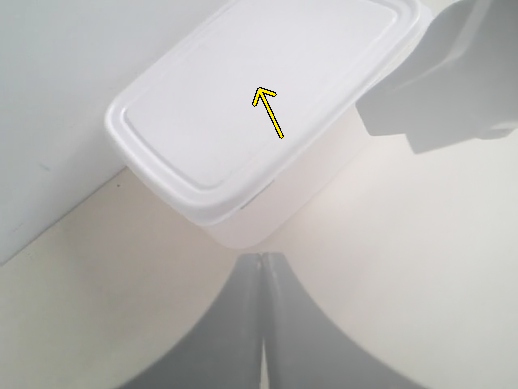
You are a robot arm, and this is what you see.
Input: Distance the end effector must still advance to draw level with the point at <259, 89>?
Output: 13.0cm
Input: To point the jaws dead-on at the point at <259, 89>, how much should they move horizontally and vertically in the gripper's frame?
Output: left 0.1cm and up 3.8cm
